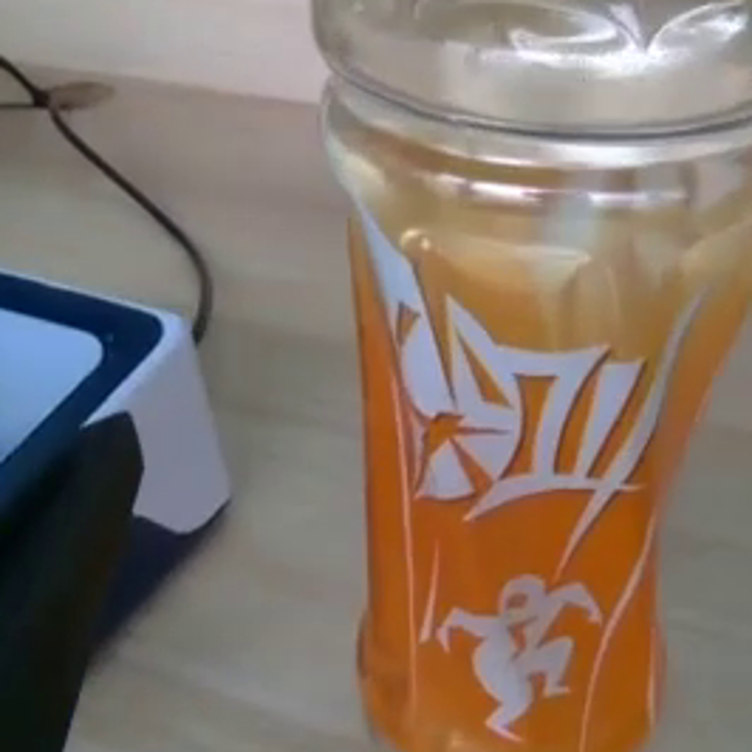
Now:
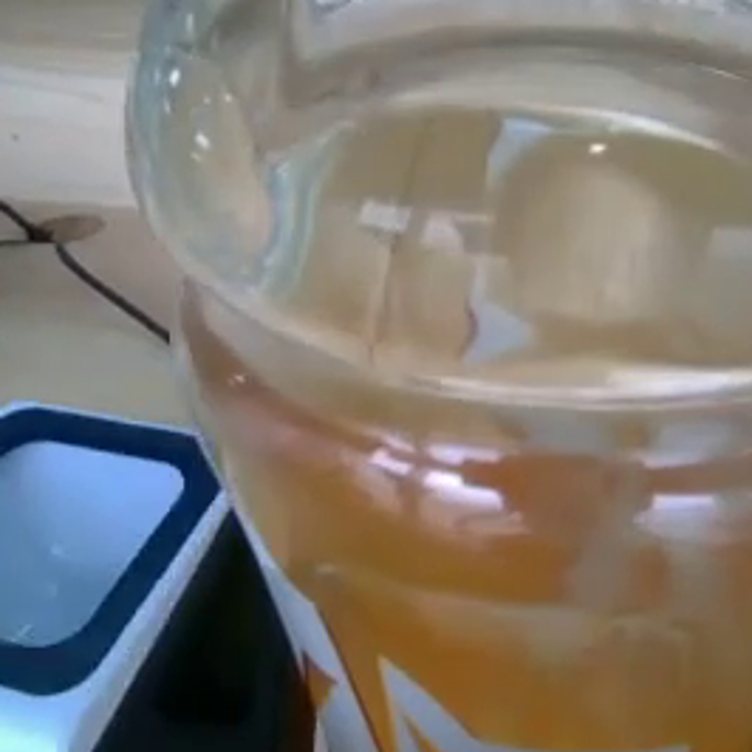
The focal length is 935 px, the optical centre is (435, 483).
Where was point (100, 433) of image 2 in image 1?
[27, 297]
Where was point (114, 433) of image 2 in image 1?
[42, 298]
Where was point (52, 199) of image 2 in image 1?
[61, 64]
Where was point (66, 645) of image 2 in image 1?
out of view
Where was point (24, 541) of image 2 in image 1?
out of view
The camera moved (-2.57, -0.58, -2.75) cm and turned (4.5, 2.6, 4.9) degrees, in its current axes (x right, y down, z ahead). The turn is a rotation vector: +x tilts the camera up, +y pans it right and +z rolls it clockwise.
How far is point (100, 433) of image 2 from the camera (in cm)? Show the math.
In image 1: (27, 297)
Lens distortion: small
With the camera's turn undone = (27, 297) rotated by (-4.5, -2.6, -4.9) degrees = (-31, 407)
Disparity in x = -31 - 100 = -131 px
Pixels from centre = -31 - 435 = -466 px
Depth = (focal length × move right - pixels from centre × move ahead) / disparity = (935 × (-2.57) - (-466) × (-2.75)) / (-131) = (-2402.95 - 1281.5) / (-131) = -3684.45 / (-131) = 28.1 cm
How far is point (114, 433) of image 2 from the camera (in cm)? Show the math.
In image 1: (42, 298)
Lens distortion: small
With the camera's turn undone = (42, 298) rotated by (-4.5, -2.6, -4.9) degrees = (-16, 406)
Disparity in x = -16 - 114 = -130 px
Pixels from centre = -16 - 435 = -451 px
Depth = (focal length × move right - pixels from centre × move ahead) / disparity = (935 × (-2.57) - (-451) × (-2.75)) / (-130) = (-2402.95 - 1240.25) / (-130) = -3643.2 / (-130) = 28.0 cm
